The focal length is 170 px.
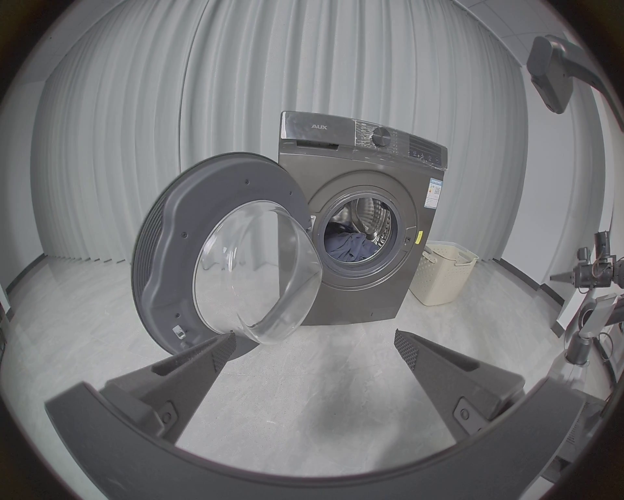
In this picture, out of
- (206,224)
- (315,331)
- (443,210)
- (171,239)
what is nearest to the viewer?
(171,239)

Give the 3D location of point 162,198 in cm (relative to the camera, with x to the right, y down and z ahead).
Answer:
(-19.4, -6.6, 16.8)

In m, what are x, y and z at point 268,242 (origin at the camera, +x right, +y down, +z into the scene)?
(-0.093, -0.015, 0.357)

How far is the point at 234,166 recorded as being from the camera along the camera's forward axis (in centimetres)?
22.4

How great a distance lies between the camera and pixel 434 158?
0.457 meters

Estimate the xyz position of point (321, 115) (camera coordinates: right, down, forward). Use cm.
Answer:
(2.7, -37.5, 39.4)

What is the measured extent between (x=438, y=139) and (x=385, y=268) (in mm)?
1096

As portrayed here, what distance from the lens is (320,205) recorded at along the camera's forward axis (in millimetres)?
523

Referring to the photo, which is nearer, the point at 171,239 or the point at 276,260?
the point at 171,239

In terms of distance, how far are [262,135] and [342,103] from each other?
504mm

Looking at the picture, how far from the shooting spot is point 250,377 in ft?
1.682

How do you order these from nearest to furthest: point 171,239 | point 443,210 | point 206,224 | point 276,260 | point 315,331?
point 171,239 → point 206,224 → point 276,260 → point 315,331 → point 443,210

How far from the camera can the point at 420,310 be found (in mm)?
881

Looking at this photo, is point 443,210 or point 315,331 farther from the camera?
point 443,210

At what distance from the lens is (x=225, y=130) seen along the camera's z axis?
77.8 cm

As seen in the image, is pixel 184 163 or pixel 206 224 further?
pixel 184 163

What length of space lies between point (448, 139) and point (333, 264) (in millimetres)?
1308

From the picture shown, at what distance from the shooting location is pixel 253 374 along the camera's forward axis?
52.7 cm

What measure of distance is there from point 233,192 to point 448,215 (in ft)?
5.342

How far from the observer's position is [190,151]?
2.528ft

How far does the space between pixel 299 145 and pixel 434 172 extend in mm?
472

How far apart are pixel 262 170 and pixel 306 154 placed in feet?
0.736

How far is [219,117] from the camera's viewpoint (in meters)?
0.720
